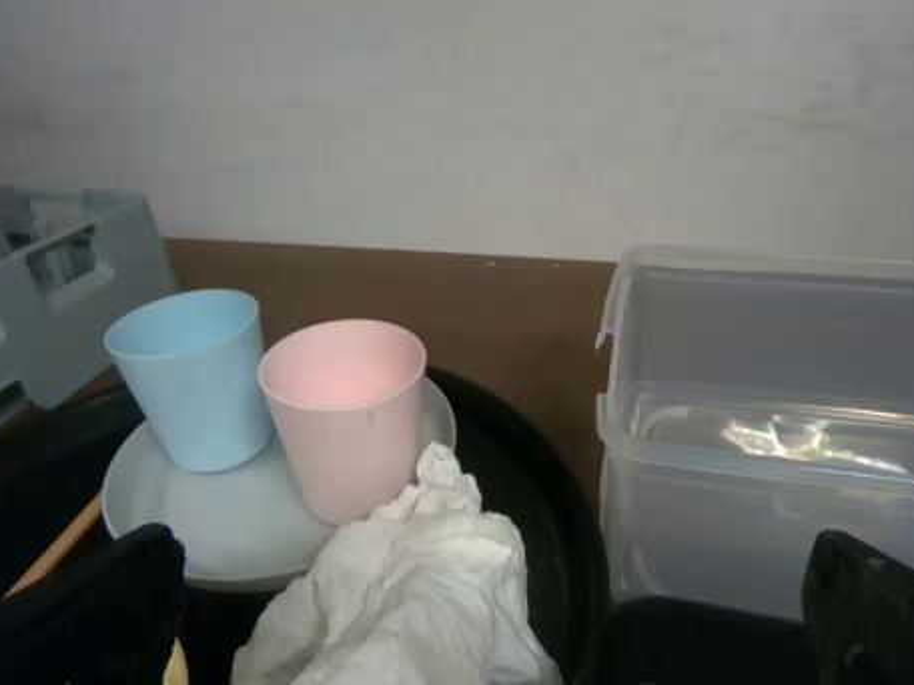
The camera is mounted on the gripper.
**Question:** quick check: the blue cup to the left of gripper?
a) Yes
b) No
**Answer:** a

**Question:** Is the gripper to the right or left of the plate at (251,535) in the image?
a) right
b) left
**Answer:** a

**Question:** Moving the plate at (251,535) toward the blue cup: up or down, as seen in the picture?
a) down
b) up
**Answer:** b

